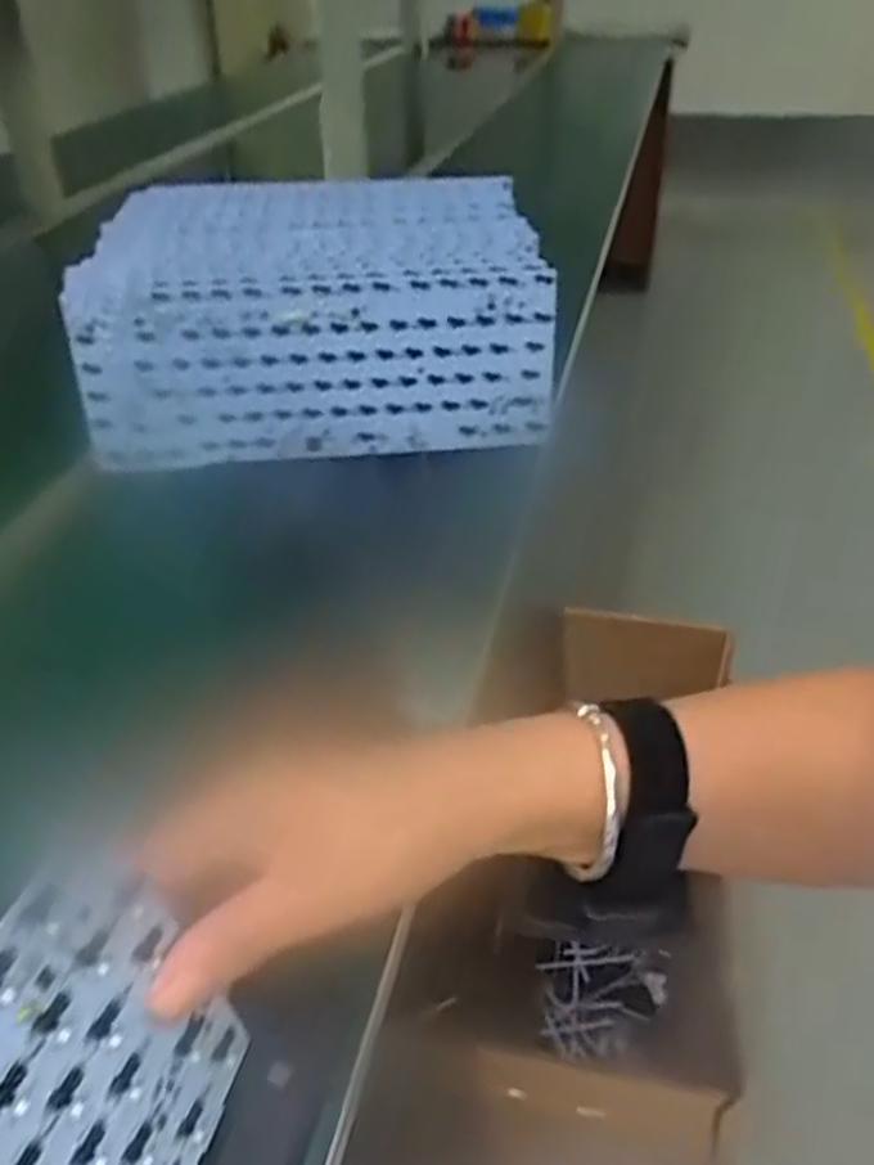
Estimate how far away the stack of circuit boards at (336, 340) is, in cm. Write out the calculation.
Edges: (63, 325), (558, 291)
True size ≈ 38.1 cm
Apparent size = sqrt((558 - 63)^2 + (325 - 291)^2) = 496 px
Focal length ≈ 920 px
Depth = focal length * true size / apparent size = 920 * 38.1 / 496 = 70.7 cm
